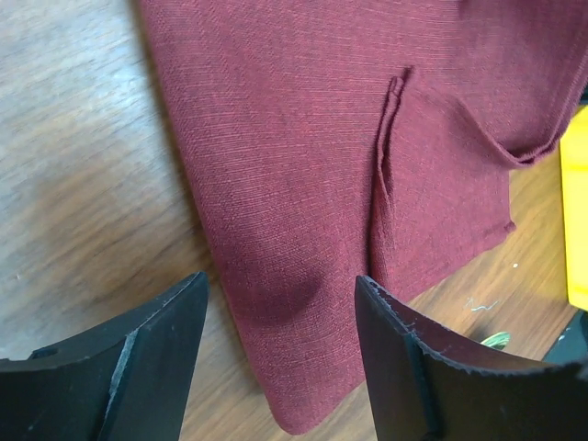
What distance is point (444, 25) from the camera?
21.6 cm

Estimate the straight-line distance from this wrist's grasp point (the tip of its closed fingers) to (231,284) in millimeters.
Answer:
27

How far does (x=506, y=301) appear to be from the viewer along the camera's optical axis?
1.100 feet

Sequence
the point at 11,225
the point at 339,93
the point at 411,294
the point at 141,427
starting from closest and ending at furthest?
1. the point at 141,427
2. the point at 11,225
3. the point at 339,93
4. the point at 411,294

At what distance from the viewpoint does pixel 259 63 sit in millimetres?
156

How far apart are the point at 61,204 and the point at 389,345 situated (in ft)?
0.416

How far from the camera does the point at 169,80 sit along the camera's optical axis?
0.448 feet

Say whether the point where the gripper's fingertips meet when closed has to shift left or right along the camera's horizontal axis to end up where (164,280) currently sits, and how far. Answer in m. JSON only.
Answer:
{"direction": "left", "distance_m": 0.052}

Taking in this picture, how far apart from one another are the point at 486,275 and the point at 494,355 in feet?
0.869

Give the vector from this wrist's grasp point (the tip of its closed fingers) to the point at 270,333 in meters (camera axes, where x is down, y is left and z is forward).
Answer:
(0.030, 0.006, 0.028)

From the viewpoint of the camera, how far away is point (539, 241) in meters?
0.347

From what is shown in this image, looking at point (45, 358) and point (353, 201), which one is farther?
point (353, 201)

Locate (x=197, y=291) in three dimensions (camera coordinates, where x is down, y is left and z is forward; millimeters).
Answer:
(25, 38, 132)

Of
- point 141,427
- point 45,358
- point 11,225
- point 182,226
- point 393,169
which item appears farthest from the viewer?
point 393,169

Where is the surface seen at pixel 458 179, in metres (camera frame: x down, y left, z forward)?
(-0.031, -0.111, 0.250)

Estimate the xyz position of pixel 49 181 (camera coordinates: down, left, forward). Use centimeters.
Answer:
(-1.6, 9.3, 13.1)

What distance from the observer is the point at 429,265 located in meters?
0.254

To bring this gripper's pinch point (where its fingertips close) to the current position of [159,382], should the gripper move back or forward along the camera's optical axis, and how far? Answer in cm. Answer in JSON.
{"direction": "back", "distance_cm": 5.2}

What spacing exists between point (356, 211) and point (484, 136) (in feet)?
0.325

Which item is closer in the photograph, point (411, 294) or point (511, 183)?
point (411, 294)

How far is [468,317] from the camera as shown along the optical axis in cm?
30.4

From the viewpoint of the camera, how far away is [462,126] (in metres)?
0.230

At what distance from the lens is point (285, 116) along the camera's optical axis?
0.167 meters

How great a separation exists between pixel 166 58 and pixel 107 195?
0.190 feet

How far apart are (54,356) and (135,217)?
8.8cm

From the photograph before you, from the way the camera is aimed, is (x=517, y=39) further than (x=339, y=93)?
Yes

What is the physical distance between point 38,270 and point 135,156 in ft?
0.185
